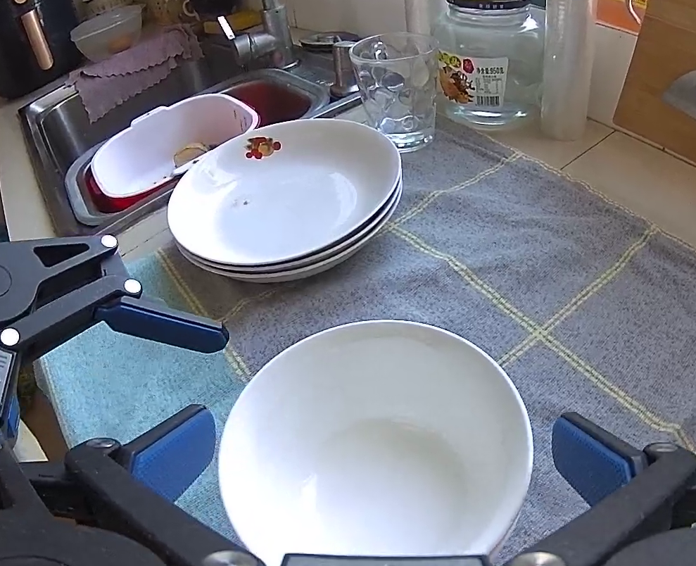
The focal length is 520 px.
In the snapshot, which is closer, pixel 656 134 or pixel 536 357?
pixel 536 357

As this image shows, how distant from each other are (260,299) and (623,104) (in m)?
0.324

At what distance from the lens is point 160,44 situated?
3.128ft

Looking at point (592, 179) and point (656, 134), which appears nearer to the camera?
point (656, 134)

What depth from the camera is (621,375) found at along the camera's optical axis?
0.903 feet

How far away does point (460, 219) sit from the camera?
0.396 m

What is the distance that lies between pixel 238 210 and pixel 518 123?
288 mm

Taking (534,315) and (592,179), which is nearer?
(534,315)

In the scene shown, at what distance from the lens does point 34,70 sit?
87.7cm

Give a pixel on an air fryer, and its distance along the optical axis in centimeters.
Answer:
[25,21], 80.1 centimeters

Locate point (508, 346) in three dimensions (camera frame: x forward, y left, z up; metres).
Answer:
(0.306, -0.097, -0.039)

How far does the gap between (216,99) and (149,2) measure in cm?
66.0

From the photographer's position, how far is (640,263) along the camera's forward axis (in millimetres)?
332

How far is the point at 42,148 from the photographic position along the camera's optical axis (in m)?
0.698

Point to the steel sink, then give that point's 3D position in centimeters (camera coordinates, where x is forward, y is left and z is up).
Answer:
(73, 120), at (88.2, 53.6, 31.4)

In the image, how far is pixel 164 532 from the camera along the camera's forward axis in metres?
0.062

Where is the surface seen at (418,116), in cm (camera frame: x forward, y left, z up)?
(45.2, -6.2, 15.0)

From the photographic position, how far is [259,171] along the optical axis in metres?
0.444

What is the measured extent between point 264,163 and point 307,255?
0.506 ft
